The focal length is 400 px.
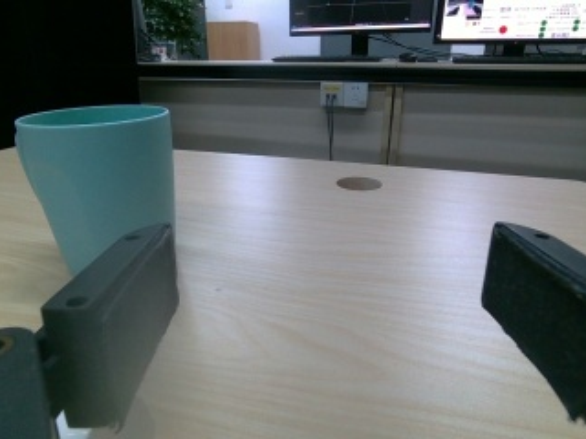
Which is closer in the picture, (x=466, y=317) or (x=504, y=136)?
(x=466, y=317)

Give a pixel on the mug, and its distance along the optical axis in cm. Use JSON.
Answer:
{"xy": [99, 182], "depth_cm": 22.1}

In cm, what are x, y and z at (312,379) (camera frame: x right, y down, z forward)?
(0.9, 7.1, 17.6)

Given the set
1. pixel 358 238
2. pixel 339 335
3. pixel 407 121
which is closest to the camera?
pixel 339 335

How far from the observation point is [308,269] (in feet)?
0.867

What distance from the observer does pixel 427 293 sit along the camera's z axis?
0.777 ft

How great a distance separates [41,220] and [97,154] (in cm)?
18.4

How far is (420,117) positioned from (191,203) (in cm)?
113.4

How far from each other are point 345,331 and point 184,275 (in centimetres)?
11.4

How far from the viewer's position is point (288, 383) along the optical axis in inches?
6.88

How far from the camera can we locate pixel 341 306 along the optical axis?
226 millimetres

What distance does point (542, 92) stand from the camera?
3.810ft

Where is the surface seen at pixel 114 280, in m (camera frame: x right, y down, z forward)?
(-0.032, 0.011, 0.071)

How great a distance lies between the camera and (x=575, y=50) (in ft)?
4.631

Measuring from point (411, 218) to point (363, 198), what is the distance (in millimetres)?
60

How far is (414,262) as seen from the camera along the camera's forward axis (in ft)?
0.889

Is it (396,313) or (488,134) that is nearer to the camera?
(396,313)

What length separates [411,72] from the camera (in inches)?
41.17
